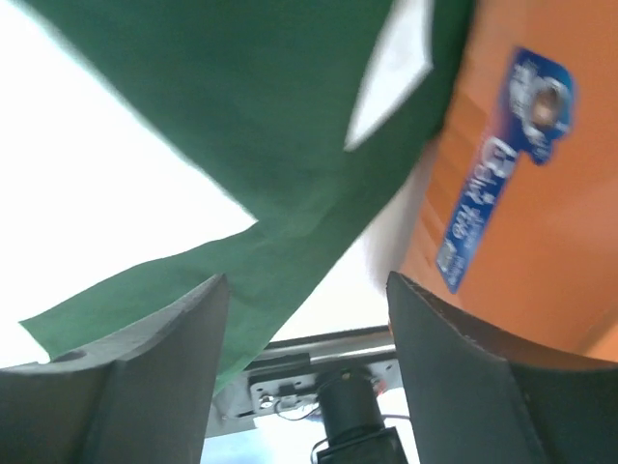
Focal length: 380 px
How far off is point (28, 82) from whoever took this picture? 187 millimetres.
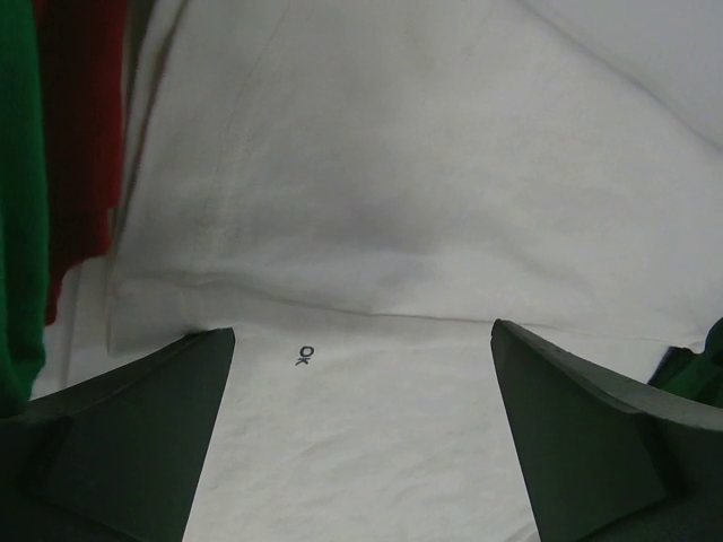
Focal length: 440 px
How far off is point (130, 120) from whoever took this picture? 108 millimetres.
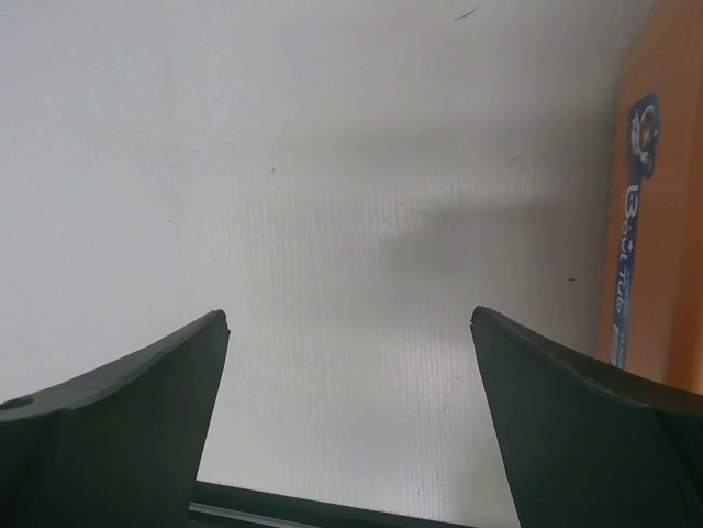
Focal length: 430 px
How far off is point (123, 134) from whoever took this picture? 347 millimetres.
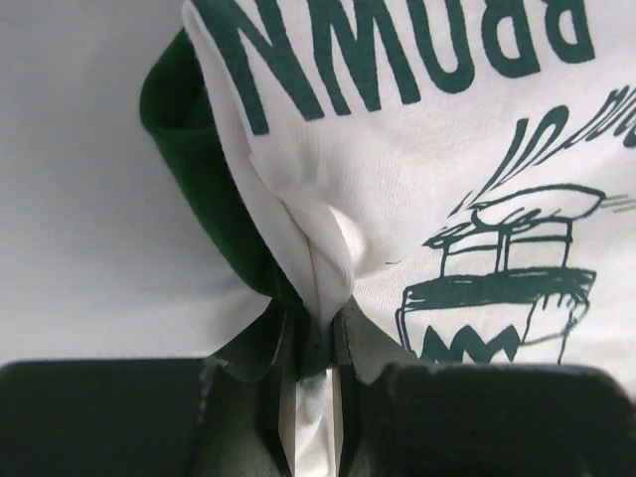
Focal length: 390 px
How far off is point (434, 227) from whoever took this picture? 145 millimetres.
